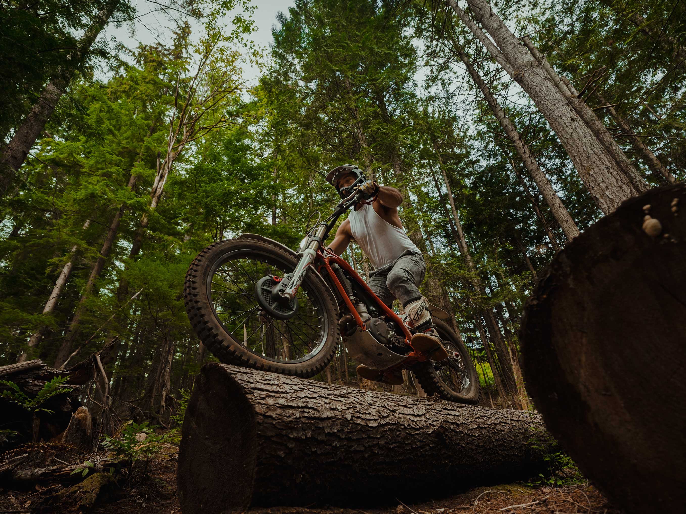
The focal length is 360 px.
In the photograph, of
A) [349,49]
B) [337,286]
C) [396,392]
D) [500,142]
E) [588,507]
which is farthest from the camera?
[500,142]

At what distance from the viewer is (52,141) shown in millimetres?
10354

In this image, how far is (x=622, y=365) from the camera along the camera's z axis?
1018 mm

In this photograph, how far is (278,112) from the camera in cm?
1141

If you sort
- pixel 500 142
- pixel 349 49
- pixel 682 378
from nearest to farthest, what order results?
pixel 682 378, pixel 349 49, pixel 500 142

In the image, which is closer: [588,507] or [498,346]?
[588,507]

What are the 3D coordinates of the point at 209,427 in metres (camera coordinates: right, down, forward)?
(-0.70, 0.90, 1.92)

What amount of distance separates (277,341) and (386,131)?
7421 millimetres

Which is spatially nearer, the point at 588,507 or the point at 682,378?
the point at 682,378

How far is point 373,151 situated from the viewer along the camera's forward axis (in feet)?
32.6

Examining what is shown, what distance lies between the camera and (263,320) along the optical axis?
313 centimetres

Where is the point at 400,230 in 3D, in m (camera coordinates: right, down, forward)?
(0.65, -0.29, 3.92)

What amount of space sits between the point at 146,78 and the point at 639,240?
1395 cm

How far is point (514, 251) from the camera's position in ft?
58.8

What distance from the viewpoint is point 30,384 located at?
3775 millimetres

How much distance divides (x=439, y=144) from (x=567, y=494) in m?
15.1

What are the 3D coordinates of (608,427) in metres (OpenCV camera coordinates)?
(0.80, 0.51, 1.04)

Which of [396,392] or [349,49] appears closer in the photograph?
[396,392]

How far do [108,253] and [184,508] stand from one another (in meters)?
10.3

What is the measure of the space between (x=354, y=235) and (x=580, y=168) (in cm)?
390

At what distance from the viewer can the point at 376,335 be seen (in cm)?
319

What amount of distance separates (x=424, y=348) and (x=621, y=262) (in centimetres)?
236

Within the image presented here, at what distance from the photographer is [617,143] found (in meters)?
8.81
